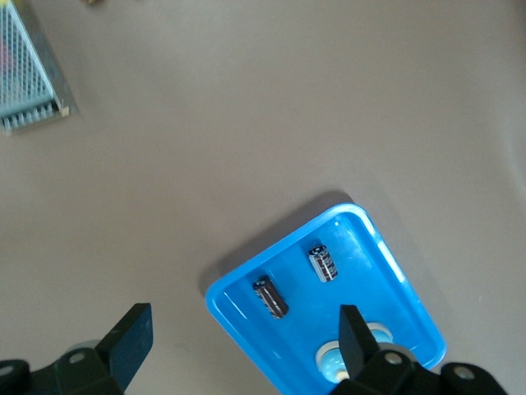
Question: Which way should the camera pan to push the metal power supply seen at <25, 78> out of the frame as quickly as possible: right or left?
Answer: right

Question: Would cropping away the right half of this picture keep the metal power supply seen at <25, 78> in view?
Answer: yes

